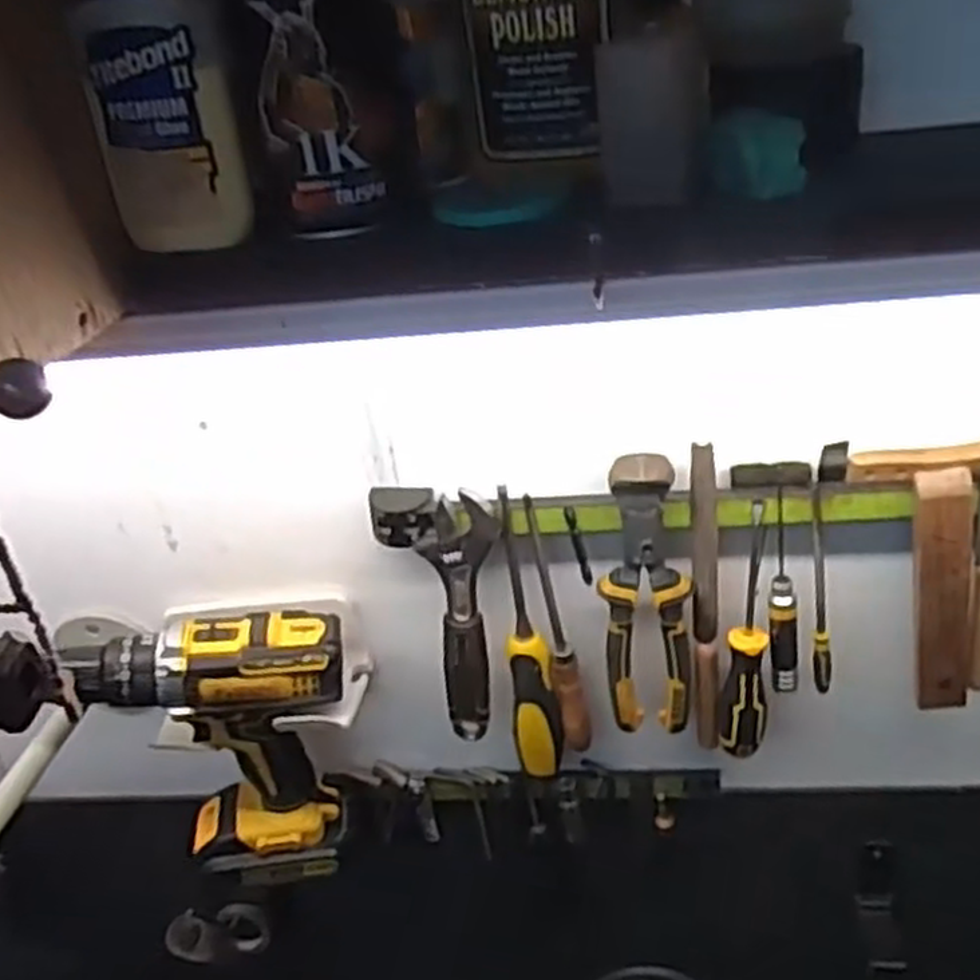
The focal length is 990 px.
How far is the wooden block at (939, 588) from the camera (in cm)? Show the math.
Edges: (946, 468), (938, 710)
Physical size ~ 15.0 cm
Size in pixels = sqrt((946 - 938)**2 + (710 - 468)**2) = 242 px
Depth = focal length * physical size / size in pixels = 990 * 15.0 / 242 = 61.4 cm
